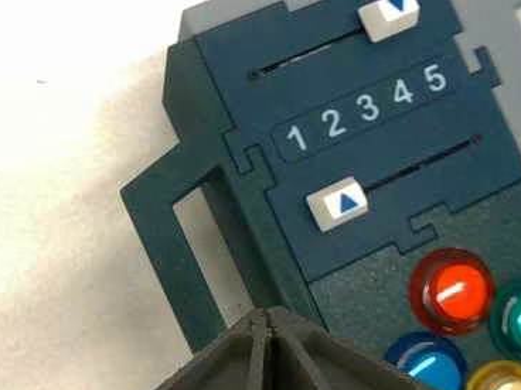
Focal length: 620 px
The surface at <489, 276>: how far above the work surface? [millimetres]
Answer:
It's 94 millimetres up.
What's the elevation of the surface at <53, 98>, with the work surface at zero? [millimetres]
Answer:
Its height is 0 millimetres.
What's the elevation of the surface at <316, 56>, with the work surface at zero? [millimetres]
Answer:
It's 88 millimetres up.
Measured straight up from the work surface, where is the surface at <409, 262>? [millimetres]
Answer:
It's 88 millimetres up.
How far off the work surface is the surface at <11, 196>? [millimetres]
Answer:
It's 0 millimetres up.
